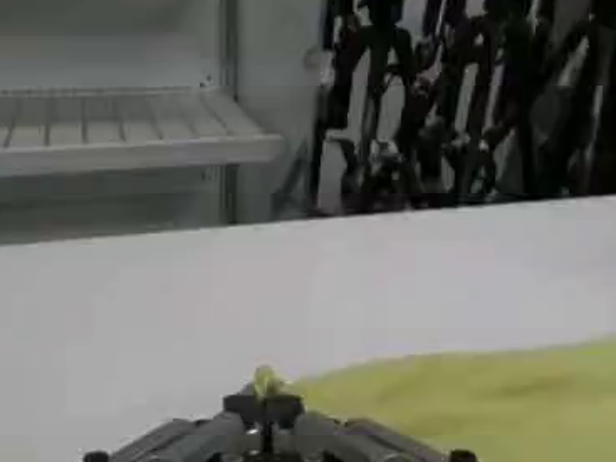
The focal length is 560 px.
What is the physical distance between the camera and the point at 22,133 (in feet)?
2.728

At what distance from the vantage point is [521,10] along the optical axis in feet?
3.888

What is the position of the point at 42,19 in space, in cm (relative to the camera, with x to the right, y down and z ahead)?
(-50.6, -40.5, 101.9)

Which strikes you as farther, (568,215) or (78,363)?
(568,215)

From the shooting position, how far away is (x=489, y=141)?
1377 millimetres

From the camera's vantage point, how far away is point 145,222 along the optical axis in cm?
121.3

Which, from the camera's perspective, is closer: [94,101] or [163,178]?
[94,101]

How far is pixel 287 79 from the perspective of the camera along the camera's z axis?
87.5 centimetres

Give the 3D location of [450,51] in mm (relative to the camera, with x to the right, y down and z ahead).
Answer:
(258, -332, 1098)

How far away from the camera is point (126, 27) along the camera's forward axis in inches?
42.86

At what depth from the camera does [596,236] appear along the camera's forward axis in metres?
0.493

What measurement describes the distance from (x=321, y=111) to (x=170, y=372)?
582 mm

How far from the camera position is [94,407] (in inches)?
9.66

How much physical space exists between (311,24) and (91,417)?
0.654 metres

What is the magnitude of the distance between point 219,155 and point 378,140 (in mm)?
354

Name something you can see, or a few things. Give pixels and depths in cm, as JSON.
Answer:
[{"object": "shirt", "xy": [563, 422], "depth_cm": 27.1}]

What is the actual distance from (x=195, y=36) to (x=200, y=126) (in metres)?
0.312

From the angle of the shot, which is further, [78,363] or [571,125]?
[571,125]
